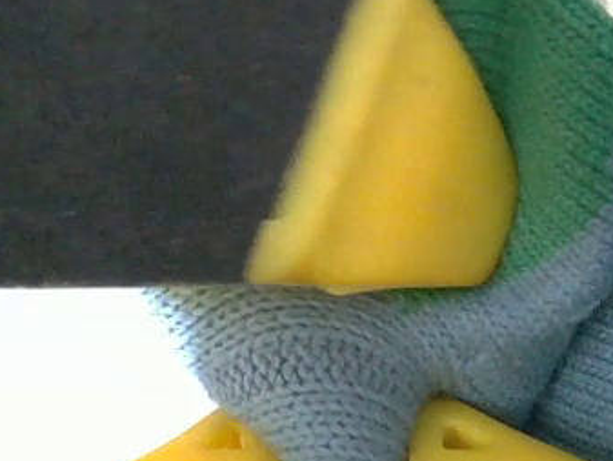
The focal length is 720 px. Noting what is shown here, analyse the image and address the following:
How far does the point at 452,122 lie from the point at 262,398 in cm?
3.4

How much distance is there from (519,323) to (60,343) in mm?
130

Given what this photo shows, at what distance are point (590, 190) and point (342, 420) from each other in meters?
0.037

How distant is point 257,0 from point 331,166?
0.049 feet

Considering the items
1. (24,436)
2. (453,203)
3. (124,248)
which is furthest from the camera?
(24,436)

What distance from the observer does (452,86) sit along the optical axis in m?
0.069

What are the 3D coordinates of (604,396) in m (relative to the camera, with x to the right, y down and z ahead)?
(0.035, 0.020, 0.086)

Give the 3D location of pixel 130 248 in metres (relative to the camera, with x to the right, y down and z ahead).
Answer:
(-0.013, 0.001, 0.054)

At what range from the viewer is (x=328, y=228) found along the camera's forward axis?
62mm

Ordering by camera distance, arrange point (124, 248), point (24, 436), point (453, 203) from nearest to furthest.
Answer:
point (124, 248)
point (453, 203)
point (24, 436)

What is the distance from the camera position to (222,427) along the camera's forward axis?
0.084 meters

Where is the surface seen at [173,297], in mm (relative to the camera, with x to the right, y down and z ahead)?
(-13, 7, 74)

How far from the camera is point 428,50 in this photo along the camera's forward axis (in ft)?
0.215

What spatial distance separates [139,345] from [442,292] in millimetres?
93

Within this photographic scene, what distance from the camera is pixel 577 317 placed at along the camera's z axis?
0.084 m

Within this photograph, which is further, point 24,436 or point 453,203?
point 24,436

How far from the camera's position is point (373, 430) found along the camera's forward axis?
0.075 meters

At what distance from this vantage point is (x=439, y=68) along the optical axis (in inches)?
2.65

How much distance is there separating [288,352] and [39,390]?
0.131 metres

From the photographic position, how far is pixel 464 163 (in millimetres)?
74

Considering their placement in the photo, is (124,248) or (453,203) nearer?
(124,248)

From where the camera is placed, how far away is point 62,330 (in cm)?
18.0
